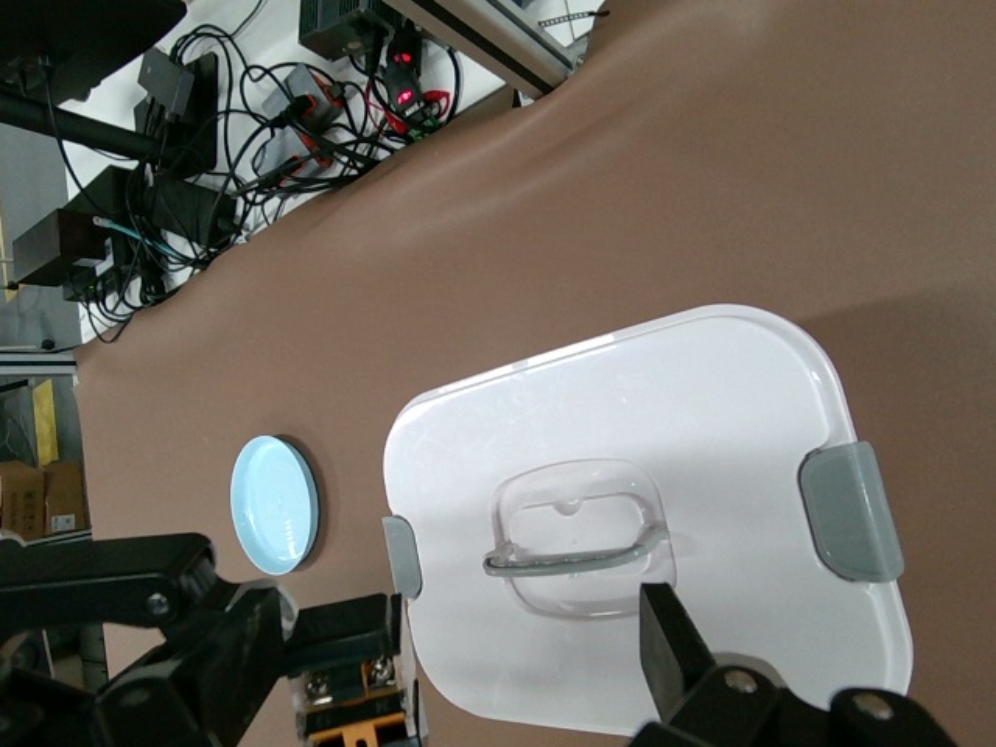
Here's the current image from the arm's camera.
How far do the fingertips need to slide left or right to match up with the switch at pixel <355, 704>? I need it in centimeters. Use signs: + is right. -3.0
For the TCP to reach the white box at pixel <701, 419>, what translation is needed in the TCP frame? I need it in centimeters. Positive means right and up and forward. (+12.2, +1.7, +16.7)
gripper cam: up or down to line up with the switch at pixel <355, 704>? down
